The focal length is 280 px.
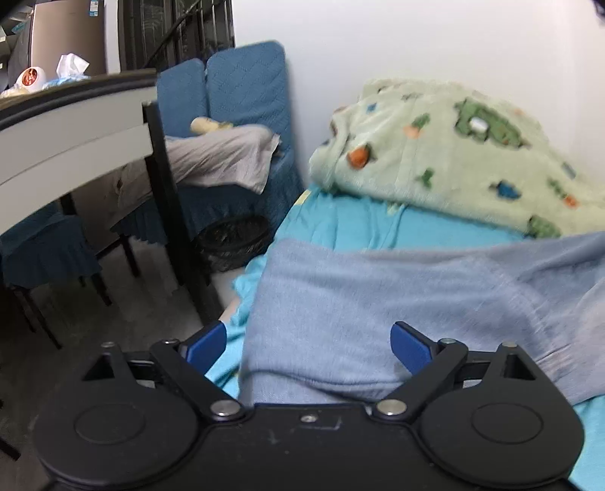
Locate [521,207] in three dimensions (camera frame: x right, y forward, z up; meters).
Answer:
(0.366, 0.381, 0.089)

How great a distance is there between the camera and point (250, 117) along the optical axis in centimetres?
97.5

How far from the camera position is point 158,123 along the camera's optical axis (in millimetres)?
494

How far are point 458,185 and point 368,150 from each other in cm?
18.6

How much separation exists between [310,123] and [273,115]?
154 mm

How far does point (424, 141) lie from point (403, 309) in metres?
0.407

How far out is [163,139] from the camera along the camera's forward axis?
523mm

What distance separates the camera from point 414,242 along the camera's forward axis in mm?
394

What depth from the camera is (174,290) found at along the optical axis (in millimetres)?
1009

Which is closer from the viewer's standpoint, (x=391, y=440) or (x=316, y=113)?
(x=391, y=440)

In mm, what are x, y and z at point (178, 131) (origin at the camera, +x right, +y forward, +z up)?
(-556, 1006, 538)

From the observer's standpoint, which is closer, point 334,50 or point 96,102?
point 96,102

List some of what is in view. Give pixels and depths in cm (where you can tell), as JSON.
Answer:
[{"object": "pale green fleece blanket", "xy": [454, 151], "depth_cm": 45.7}, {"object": "tissue box", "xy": [72, 64]}, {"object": "black leg", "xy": [166, 212], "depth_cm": 59.2}, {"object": "white wall", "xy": [416, 45], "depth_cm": 76.3}, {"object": "dark-framed table", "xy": [76, 125]}, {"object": "grey cloth", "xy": [219, 159], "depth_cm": 71.1}]

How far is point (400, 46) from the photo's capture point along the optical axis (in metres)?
0.783

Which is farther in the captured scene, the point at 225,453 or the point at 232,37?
the point at 232,37

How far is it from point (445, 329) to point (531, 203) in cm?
36.6

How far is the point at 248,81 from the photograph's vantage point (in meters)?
0.917

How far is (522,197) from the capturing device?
0.387 m
